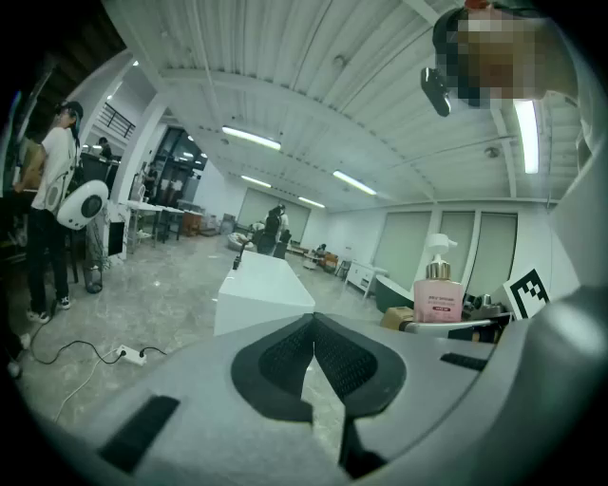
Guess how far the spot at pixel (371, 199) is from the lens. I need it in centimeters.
432.4 centimeters

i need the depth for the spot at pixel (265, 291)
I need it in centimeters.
107.8 centimeters

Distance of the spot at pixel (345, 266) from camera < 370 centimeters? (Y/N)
N

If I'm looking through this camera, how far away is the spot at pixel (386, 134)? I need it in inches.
68.8 inches

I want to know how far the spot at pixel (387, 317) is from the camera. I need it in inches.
69.8 inches

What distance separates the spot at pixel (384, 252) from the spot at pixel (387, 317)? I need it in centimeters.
259.0 centimeters

